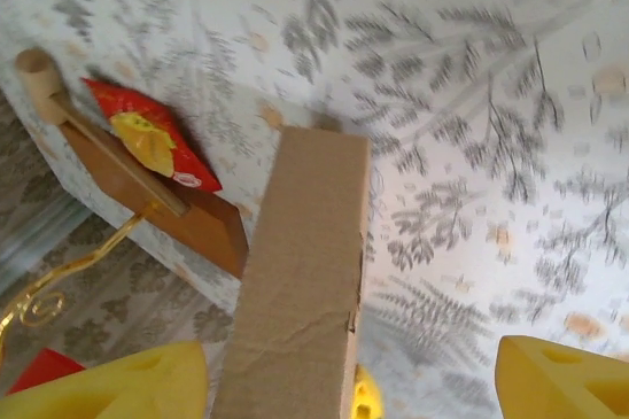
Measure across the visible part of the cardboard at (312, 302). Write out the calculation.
Actual size ≈ 4.3 cm
Opposite edges: (240, 295), (358, 307)
Apparent size = √((358 - 240)² + (307 - 295)²) = 119 px
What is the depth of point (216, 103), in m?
0.273
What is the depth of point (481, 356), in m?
0.321
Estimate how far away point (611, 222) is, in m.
0.173
